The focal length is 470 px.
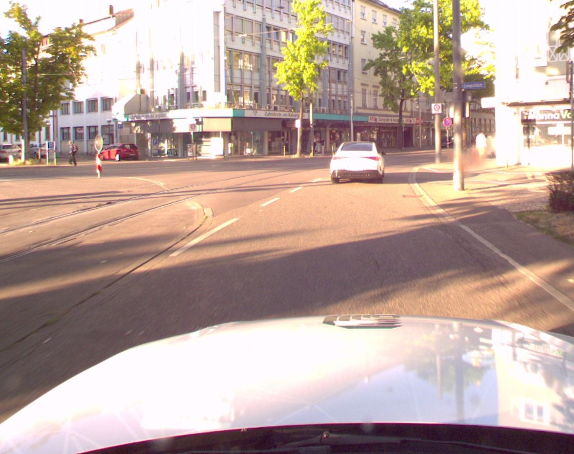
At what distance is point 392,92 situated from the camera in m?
53.1

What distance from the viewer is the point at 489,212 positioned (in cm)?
924

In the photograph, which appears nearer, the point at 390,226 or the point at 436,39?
the point at 390,226

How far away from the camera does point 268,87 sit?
43419mm

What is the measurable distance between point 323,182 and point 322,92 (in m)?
35.3

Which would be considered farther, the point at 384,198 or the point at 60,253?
the point at 384,198

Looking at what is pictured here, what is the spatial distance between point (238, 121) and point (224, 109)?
4.94ft

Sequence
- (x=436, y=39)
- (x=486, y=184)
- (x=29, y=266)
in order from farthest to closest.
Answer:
(x=436, y=39), (x=486, y=184), (x=29, y=266)

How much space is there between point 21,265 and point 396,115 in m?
58.6

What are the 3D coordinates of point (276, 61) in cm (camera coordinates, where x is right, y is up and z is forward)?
(-103, 1557, 4394)

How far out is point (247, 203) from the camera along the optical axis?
11749 millimetres

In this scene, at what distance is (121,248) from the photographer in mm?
7361

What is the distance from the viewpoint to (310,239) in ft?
24.6

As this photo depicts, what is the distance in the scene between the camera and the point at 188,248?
7.03 meters

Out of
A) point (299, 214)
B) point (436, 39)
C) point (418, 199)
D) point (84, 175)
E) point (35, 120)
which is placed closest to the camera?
point (299, 214)

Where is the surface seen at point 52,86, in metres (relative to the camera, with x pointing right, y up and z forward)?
(-17.40, 10.54, 37.06)

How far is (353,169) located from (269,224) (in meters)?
7.16

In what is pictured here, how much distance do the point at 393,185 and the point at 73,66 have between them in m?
32.4

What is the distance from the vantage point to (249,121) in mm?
39044

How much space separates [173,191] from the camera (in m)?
15.1

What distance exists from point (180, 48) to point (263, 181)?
29064 millimetres

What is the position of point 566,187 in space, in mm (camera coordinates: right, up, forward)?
(5371, 691, 8425)

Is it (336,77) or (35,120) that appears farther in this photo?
(336,77)
